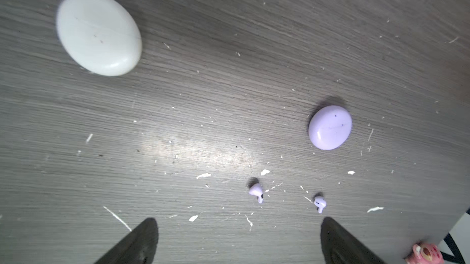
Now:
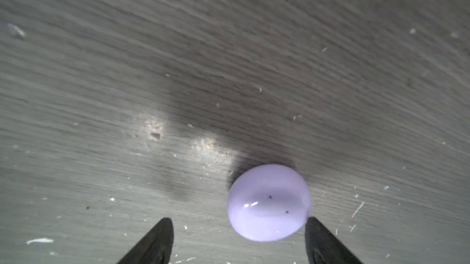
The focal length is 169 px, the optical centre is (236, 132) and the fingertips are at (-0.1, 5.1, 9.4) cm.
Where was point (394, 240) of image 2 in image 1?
[393, 157]
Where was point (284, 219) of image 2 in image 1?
[340, 130]
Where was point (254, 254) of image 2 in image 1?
[316, 176]
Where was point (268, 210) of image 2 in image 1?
[333, 125]
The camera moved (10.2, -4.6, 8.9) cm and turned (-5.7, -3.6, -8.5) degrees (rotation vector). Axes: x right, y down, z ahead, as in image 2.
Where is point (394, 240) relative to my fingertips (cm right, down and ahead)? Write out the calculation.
In image 1: (393, 157)
Lens distortion: small
Corrected for the turn = (393, 157) rotated by (5.7, 3.6, 8.5) degrees = (406, 166)
Parallax in y = 166 - 240 = -74 px
Pixels from centre = 166 - 132 = 34 px
Depth = (focal length × move down - pixels from centre × move ahead) / parallax = (169 × (-4.6) - 34 × 8.9) / (-74) = (-777.4 - 302.6) / (-74) = -1080 / (-74) = 14.6 cm
Right of the camera ≈ 13.6 cm
Down from the camera ≈ 8.8 cm
Offset = (right, down, depth) - fingertips = (13.6, 8.8, 14.6) - (-0.1, 5.1, 9.4) = (13.7, 3.7, 5.2) cm
If I closed now, would that point be between the fingertips? no
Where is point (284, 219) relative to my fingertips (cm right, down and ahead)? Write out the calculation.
In image 1: (340, 130)
Lens distortion: small
Corrected for the turn = (340, 130) rotated by (5.7, 3.6, 8.5) degrees = (356, 130)
Parallax in y = 130 - 219 = -89 px
Pixels from centre = 130 - 132 = -2 px
Depth = (focal length × move down - pixels from centre × move ahead) / parallax = (169 × (-4.6) - (-2) × 8.9) / (-89) = (-777.4 - (-17.8)) / (-89) = -759.6 / (-89) = 8.5 cm
Right of the camera ≈ 2.4 cm
Down from the camera ≈ 4.1 cm
Offset = (right, down, depth) - fingertips = (2.4, 4.1, 8.5) - (-0.1, 5.1, 9.4) = (2.5, -1.0, -0.9) cm
If I closed now, would that point be between the fingertips? maybe
